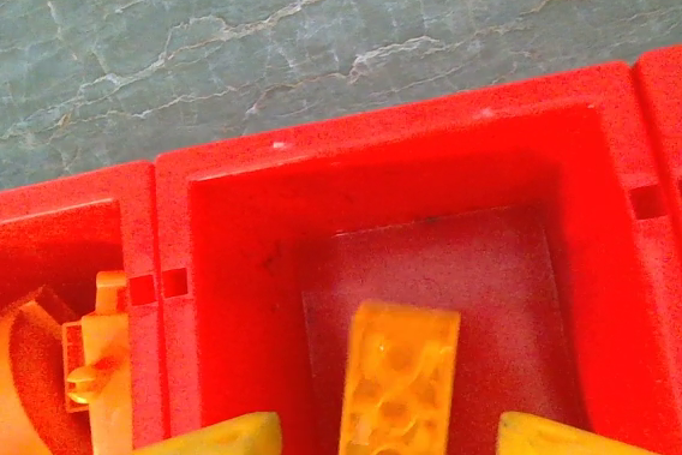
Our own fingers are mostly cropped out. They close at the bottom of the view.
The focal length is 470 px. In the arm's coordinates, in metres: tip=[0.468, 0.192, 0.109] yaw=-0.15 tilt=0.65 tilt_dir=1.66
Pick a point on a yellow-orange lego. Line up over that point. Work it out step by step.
Yellow-orange lego: at (399, 385)
Where the gripper would land: (415, 408)
Offset right in the picture: about -0.005 m
Offset up in the picture: about 0.006 m
Picture right, in the arm's axes = (cos(yaw), sin(yaw)) = (cos(-0.15), sin(-0.15)) = (0.989, -0.149)
Picture up, in the arm's axes = (-sin(yaw), cos(yaw)) = (0.149, 0.989)
Move = offset right * picture right + offset up * picture up = -0.005 * (0.989, -0.149) + 0.006 * (0.149, 0.989) = (-0.004, 0.007) m
Goal = tip + move = (0.468, 0.192) + (-0.004, 0.007) = (0.464, 0.199) m
Distance to move = sqrt((-0.004)^2 + 0.007^2) = 0.008 m
Already lined up (within 0.02 m)? 0.008 < 0.02, so yes
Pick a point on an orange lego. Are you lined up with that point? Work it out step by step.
Orange lego: at (97, 359)
Where the gripper would land: (415, 408)
Offset right in the picture: about -0.087 m
Offset up in the picture: about 0.014 m
Picture right, in the arm's axes = (cos(yaw), sin(yaw)) = (cos(-0.15), sin(-0.15)) = (0.989, -0.149)
Picture up, in the arm's axes = (-sin(yaw), cos(yaw)) = (0.149, 0.989)
Move = offset right * picture right + offset up * picture up = -0.087 * (0.989, -0.149) + 0.014 * (0.149, 0.989) = (-0.084, 0.027) m
Goal = tip + move = (0.468, 0.192) + (-0.084, 0.027) = (0.384, 0.219) m
Distance to move = sqrt((-0.084)^2 + 0.027^2) = 0.088 m
Lined up (within 0.02 m)? 0.088 >= 0.02, so no
